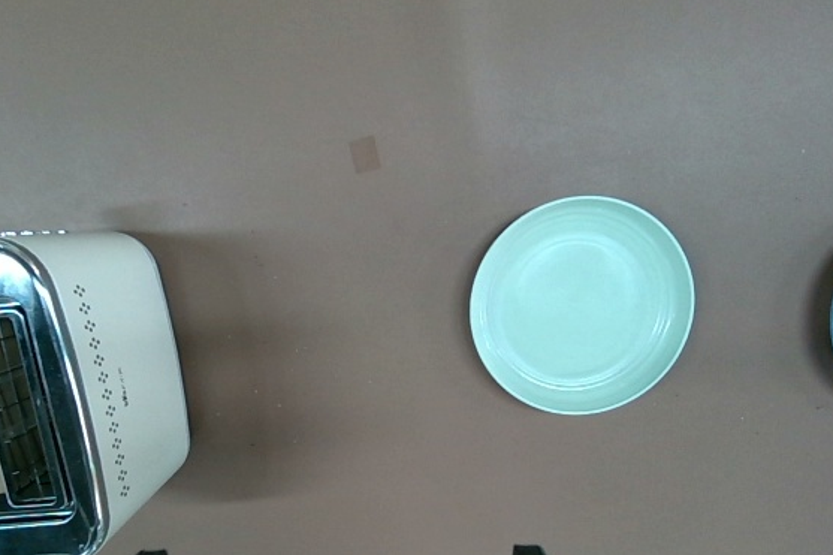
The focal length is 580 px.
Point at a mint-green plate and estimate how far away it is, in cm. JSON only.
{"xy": [583, 296], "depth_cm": 53.3}
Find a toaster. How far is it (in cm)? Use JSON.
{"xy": [53, 316], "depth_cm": 39.0}
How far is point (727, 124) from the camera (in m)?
0.50
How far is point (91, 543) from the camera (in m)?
0.43
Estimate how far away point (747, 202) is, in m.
0.51
